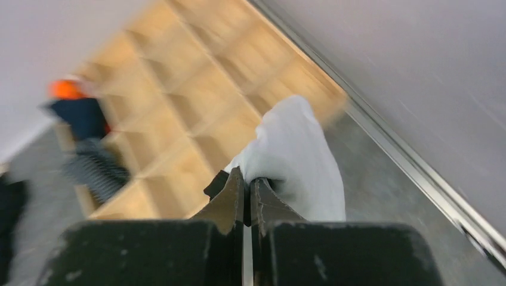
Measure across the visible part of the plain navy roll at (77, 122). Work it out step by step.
Actual size ≈ 7.5 cm
Opposite edges: (76, 99), (78, 139)
Apparent size = √((78 − 76)² + (139 − 99)²) = 40 px
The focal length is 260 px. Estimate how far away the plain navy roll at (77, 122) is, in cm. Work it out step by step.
Depth = focal length × actual size ÷ apparent size = 260 × 7.5 ÷ 40 = 48.8 cm
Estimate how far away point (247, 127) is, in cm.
39.0
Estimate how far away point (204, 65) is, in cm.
44.7
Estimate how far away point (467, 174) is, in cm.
29.0
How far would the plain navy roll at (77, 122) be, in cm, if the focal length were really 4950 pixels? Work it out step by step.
Depth = focal length × actual size ÷ apparent size = 4950 × 7.5 ÷ 40 = 928.1 cm
